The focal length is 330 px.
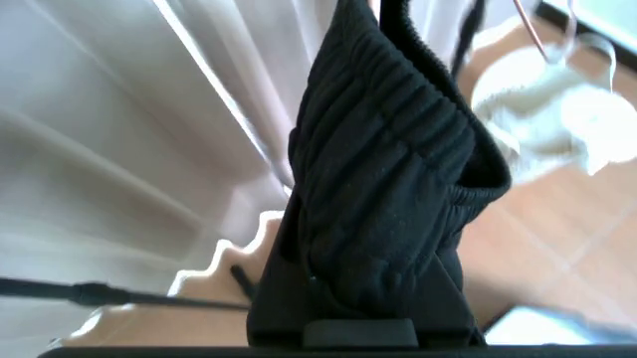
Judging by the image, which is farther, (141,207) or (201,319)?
(201,319)

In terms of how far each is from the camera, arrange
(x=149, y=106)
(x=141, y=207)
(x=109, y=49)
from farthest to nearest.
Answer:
1. (x=141, y=207)
2. (x=149, y=106)
3. (x=109, y=49)

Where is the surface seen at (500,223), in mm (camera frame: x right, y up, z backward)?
(677, -162, -1194)

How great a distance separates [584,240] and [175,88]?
1.370 meters

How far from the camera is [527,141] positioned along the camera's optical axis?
111.6 centimetres

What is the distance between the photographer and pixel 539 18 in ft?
4.926

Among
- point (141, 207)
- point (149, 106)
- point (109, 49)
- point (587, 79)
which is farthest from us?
point (587, 79)

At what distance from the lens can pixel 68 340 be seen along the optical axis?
126.2 cm

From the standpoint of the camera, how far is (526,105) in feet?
4.108

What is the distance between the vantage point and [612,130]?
917 mm

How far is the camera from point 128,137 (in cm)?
64.7

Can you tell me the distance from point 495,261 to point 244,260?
3.075 feet

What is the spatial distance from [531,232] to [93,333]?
1.732m

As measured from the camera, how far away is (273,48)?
71.8 centimetres

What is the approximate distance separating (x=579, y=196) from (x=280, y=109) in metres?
1.137

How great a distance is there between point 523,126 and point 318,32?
34.33 inches

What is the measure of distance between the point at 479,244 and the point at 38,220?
4.195ft

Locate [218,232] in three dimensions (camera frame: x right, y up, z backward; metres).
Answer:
(-0.350, -0.188, -1.154)

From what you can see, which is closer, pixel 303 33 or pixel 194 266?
pixel 303 33

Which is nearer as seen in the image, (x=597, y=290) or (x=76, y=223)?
(x=76, y=223)

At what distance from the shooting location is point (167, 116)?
0.676 m

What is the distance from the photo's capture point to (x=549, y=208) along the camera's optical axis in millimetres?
1185

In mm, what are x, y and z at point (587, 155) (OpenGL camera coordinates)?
(791, 70, -940)
